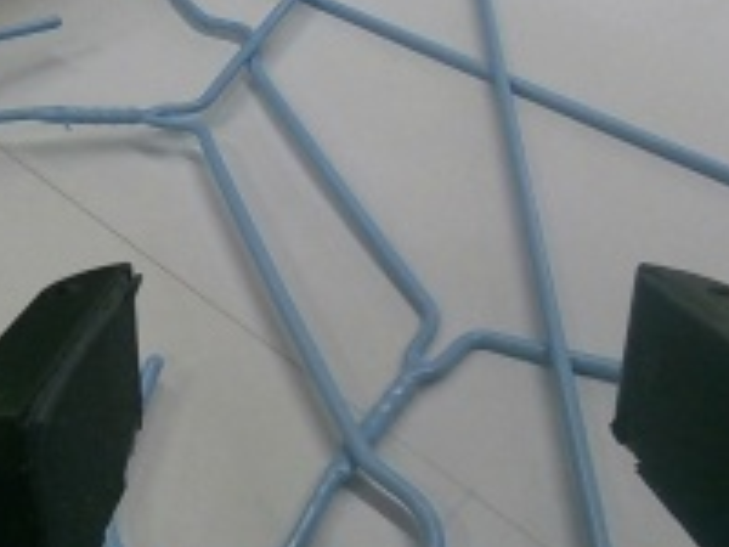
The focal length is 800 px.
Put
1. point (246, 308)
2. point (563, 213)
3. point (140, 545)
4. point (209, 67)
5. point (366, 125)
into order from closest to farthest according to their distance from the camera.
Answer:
point (140, 545)
point (246, 308)
point (563, 213)
point (366, 125)
point (209, 67)

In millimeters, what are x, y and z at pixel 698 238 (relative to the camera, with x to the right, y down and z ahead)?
(93, -10, 230)

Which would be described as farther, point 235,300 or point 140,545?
point 235,300

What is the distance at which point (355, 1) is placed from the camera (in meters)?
0.31

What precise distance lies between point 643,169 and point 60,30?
0.728ft

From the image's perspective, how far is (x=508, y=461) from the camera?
7.40 inches

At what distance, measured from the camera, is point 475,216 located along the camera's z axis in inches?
9.35

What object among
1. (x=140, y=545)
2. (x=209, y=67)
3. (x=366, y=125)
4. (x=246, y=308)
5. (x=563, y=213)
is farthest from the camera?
(x=209, y=67)

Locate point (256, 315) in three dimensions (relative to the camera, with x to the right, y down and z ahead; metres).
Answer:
(-0.030, 0.011, 0.216)

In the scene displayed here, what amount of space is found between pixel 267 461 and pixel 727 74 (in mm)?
203

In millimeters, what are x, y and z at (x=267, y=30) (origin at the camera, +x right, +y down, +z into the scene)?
(-37, -91, 295)

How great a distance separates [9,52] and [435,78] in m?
0.16

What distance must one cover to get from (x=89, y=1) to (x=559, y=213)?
210 mm

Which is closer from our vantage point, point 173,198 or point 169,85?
point 173,198

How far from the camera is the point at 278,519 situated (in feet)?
0.59

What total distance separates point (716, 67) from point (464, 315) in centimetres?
13.9

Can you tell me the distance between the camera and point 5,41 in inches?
11.87

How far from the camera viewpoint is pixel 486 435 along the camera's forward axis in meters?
0.19

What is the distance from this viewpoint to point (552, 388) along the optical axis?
0.20 metres

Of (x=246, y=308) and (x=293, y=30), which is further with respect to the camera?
(x=293, y=30)

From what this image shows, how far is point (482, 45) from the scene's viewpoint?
291 millimetres

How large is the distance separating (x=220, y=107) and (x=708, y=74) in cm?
16.6

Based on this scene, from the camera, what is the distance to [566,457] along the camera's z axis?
0.19 m
